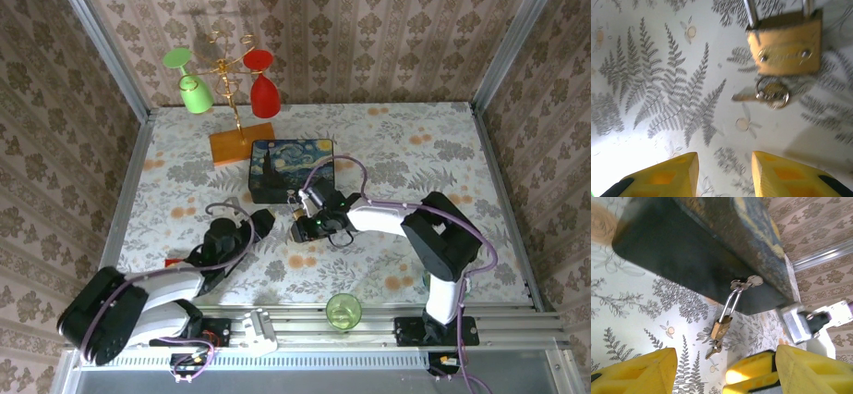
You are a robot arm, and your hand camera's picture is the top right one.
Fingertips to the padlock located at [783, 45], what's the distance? 6.8 cm
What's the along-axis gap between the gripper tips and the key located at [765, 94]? 1.6 cm
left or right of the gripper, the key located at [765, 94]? Right
